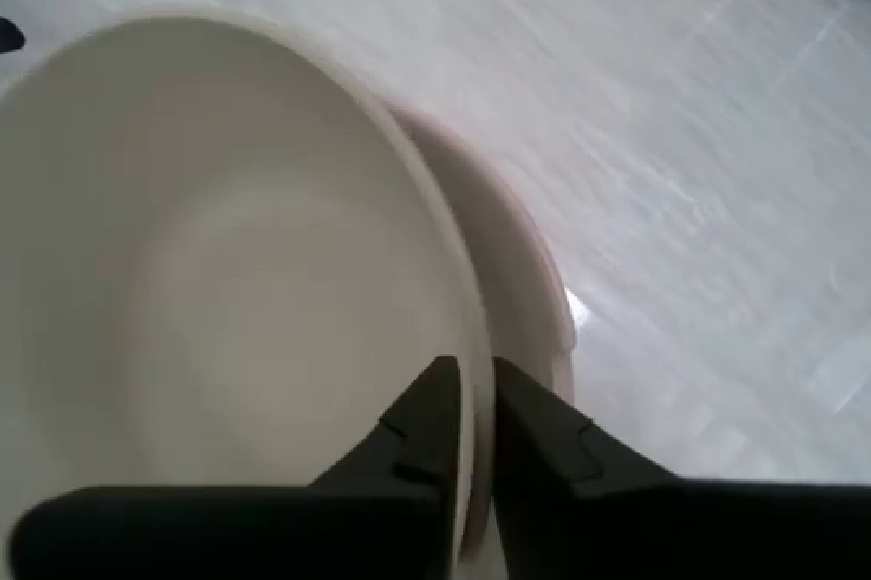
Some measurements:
Measured from the fingertips, the grey-beige bowl at <184, 304> is 9cm away.
